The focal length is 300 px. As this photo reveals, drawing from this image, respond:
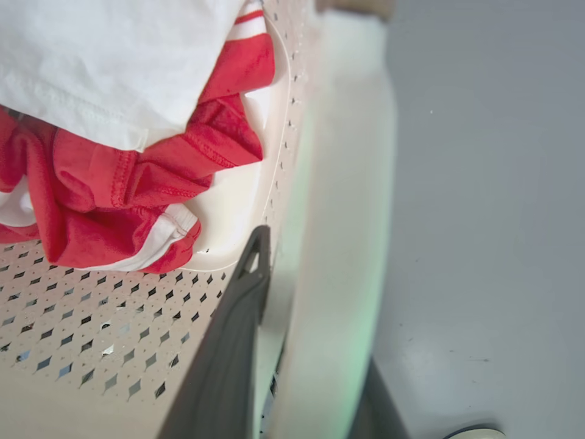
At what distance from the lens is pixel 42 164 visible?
146 mm

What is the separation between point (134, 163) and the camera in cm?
15.4

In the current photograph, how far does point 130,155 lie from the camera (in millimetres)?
149

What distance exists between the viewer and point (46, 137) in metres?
0.15

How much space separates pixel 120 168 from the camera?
148mm

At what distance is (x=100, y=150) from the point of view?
5.73 inches

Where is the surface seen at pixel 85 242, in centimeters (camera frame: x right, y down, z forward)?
(-11.5, 1.3, 16.0)

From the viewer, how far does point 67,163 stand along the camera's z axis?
145 mm

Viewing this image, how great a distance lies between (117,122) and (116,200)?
0.04 metres

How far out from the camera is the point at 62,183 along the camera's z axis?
153 millimetres

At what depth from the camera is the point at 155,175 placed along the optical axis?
16.2 centimetres

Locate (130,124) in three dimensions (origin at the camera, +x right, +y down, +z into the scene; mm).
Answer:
(-80, -47, 144)

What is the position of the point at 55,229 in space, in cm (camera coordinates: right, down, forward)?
(-12.8, 0.5, 15.5)

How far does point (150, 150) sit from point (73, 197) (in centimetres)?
4.9
